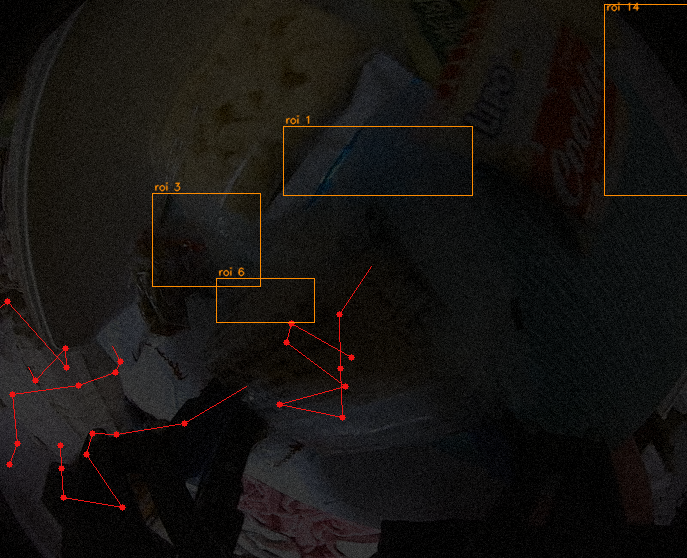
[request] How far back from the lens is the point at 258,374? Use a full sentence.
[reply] In camera coordinates, the point at 258,374 has a depth of 6.9 cm.
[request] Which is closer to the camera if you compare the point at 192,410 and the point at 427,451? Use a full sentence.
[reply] Measured from the camera, the closer of the point at 192,410 and the point at 427,451 is the point at 192,410.
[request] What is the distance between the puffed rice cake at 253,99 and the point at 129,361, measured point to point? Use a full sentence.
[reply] The distance of the puffed rice cake at 253,99 from the point at 129,361 is about 29.2 cm.
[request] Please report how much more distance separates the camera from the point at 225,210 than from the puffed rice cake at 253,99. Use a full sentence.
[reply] From the camera, the point at 225,210 is more distant than the puffed rice cake at 253,99 by 2.1 cm.
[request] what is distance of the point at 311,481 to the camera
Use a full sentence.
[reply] The z-distance from the camera to the point at 311,481 is 19.3 cm.
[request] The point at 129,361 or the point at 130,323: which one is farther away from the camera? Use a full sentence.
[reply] Of the point at 129,361 and the point at 130,323, the one with the larger depth is the point at 129,361.
